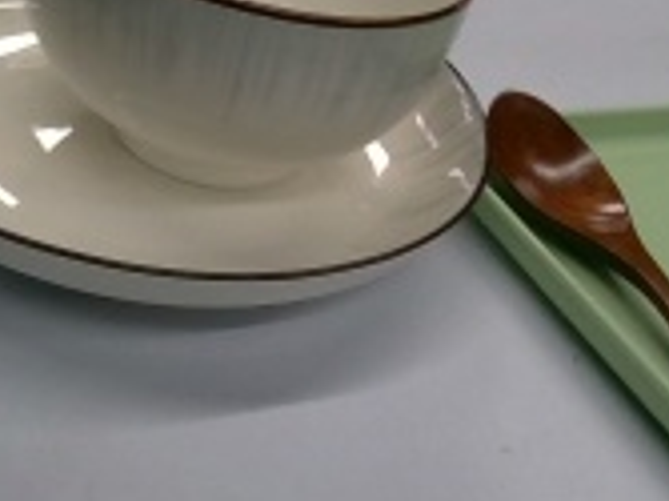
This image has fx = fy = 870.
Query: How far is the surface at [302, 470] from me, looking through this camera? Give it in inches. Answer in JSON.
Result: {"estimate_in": 7.4}
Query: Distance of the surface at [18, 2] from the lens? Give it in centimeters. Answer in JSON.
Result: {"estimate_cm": 27.8}
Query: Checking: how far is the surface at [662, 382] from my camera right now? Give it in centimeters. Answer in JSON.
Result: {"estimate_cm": 21.9}
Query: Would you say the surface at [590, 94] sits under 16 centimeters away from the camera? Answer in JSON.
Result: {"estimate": false}
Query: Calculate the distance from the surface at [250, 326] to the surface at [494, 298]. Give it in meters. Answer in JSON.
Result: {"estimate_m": 0.075}
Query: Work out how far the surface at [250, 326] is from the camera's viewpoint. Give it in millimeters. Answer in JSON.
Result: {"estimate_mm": 218}
